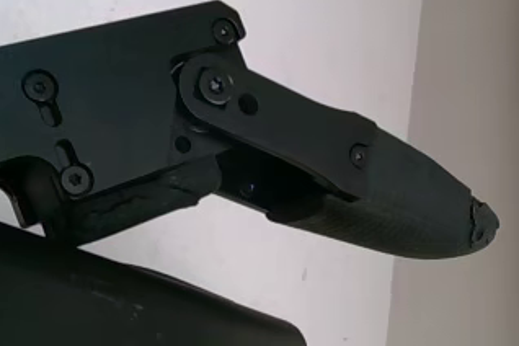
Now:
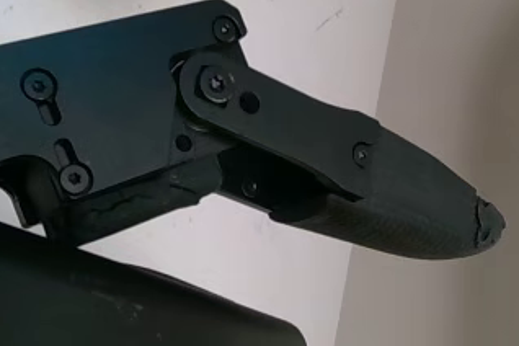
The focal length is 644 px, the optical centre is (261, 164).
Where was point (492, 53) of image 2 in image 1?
out of view
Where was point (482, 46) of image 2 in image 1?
out of view
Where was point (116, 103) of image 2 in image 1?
on the gripper
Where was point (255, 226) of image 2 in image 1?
hidden
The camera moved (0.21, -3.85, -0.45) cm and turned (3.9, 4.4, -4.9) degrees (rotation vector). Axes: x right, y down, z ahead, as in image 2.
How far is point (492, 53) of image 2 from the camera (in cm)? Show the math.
In image 1: out of view, so can't triangulate
Depth ≈ 103.8 cm
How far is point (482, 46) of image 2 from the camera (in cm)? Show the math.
In image 1: out of view, so can't triangulate
Depth ≈ 105.2 cm
